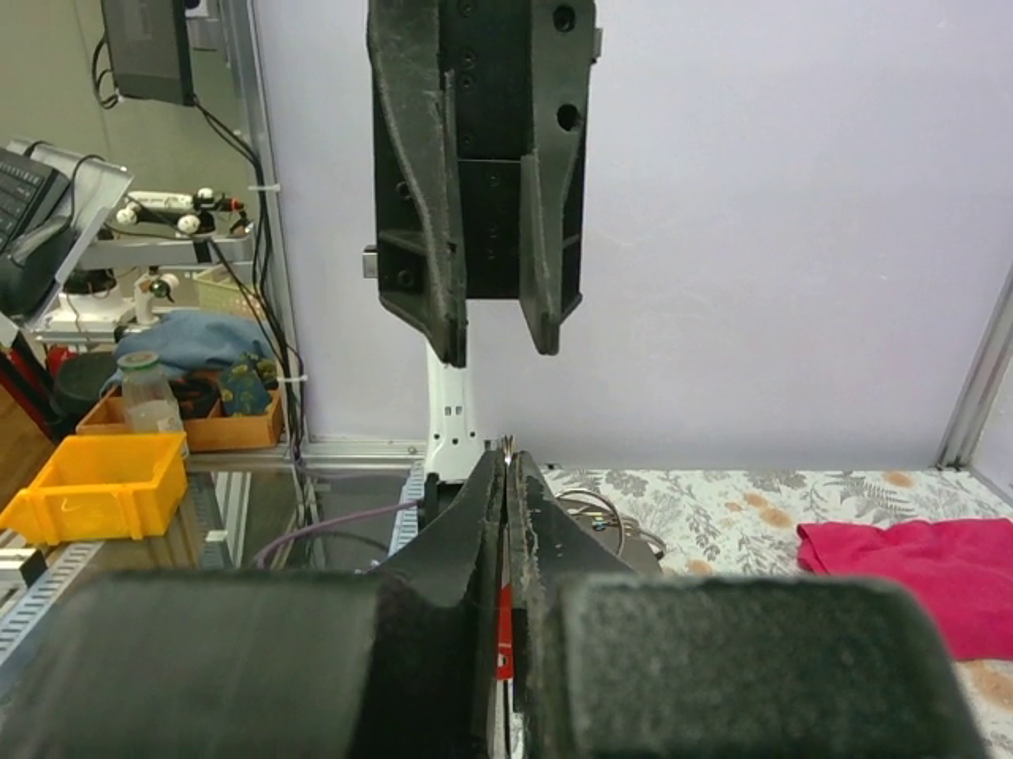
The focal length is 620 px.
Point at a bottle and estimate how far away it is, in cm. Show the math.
Location: (149, 402)
Edge pixels: (144, 351), (155, 431)
Size in the image = √((155 − 144)² + (431 − 351)²) = 81 px
Physical size ≈ 10.4 cm
Distance from the camera = focal length × physical size ÷ size in the image = 620 × 10.4 ÷ 81 = 79.6 cm
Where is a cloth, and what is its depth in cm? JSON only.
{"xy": [955, 565], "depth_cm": 68.3}
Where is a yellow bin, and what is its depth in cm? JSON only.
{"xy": [117, 505], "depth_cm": 68.9}
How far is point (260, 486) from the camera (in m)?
0.832
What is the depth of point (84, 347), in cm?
126.3
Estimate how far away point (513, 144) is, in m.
0.215
